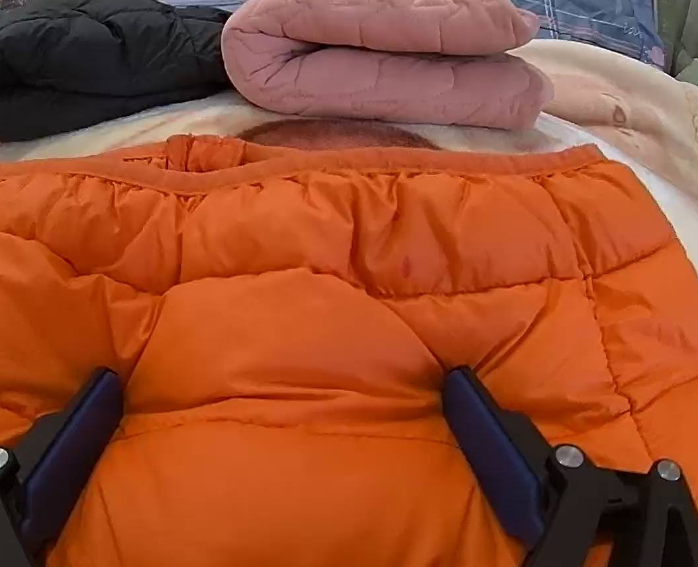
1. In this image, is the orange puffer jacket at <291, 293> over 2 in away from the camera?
yes
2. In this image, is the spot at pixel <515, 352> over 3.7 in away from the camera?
yes
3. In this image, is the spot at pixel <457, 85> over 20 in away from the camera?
no
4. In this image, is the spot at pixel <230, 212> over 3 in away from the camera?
yes
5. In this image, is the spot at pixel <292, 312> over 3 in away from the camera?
yes
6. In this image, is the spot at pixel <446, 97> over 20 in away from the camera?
no
